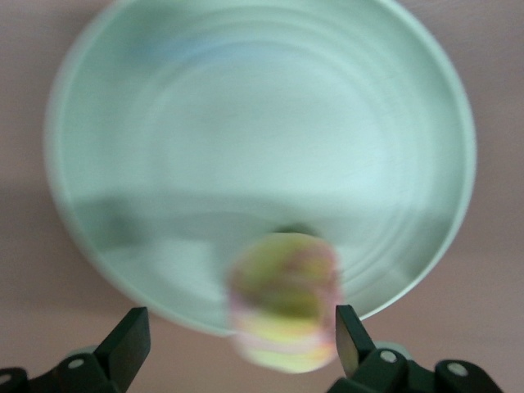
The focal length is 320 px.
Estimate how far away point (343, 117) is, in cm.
16.4
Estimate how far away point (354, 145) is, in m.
0.171
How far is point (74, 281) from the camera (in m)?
0.244
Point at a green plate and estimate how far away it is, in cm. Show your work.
Location: (246, 123)
Edges: (47, 167), (475, 167)
Span in the image = 475 − 47 = 428 px
Physical span ≈ 24.4 cm
Distance from the camera = focal length × physical span ÷ span in the image = 320 × 24.4 ÷ 428 = 18.2 cm
